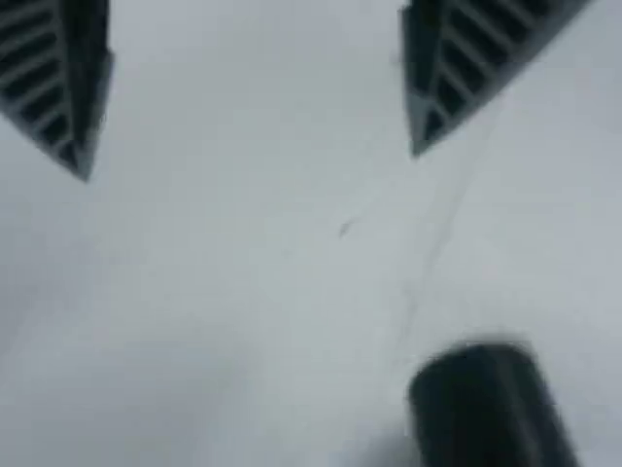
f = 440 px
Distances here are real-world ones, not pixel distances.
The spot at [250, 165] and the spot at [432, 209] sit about 6.4 centimeters from each other.
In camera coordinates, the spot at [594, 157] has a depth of 12.9 centimeters.
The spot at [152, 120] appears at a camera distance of 14.4 centimeters.
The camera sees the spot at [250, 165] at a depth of 14.9 centimeters.
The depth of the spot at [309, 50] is 12.4 centimeters.
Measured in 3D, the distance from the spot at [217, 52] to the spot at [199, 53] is 0.5 centimeters.
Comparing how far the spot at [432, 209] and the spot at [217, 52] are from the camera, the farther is the spot at [432, 209].
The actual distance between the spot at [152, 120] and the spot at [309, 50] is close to 5.8 centimeters.
